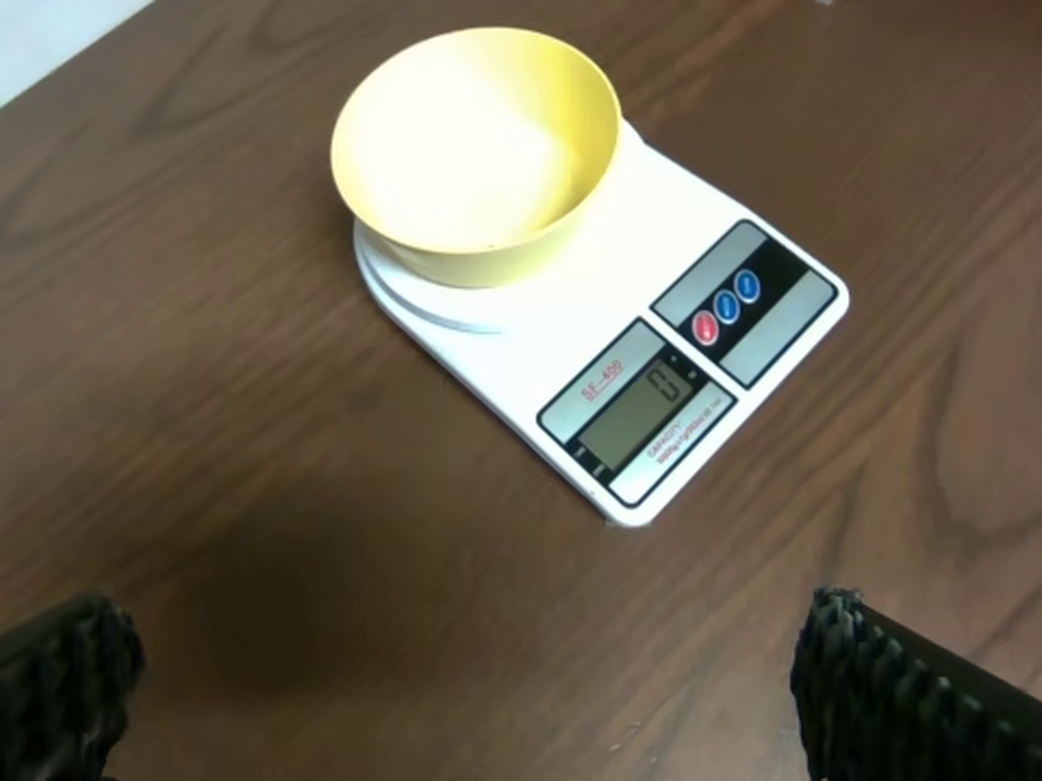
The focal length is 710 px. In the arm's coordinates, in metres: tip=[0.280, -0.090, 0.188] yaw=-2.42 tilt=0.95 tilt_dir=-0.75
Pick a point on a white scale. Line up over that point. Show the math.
White scale: pixel (624, 354)
Where the gripper would land: (538, 716)
Error right in the image ≈ 0.043 m
Error up in the image ≈ 0.141 m
Image right, in the arm's axes = (cos(yaw), sin(yaw)) = (cos(-2.42), sin(-2.42)) = (-0.751, -0.661)
Image up, in the arm's axes = (-sin(yaw), cos(yaw)) = (0.661, -0.751)
Move = error right · image right + error up · image up = 0.043 · (-0.751, -0.661) + 0.141 · (0.661, -0.751) = (0.061, -0.134) m
Target = tip + move = (0.280, -0.090) + (0.061, -0.134) = (0.341, -0.224) m
Length of the move = √(0.061² + (-0.134)²) = 0.147 m
Lined up before the move (within 0.02 m)? 0.147 ≥ 0.02, so no
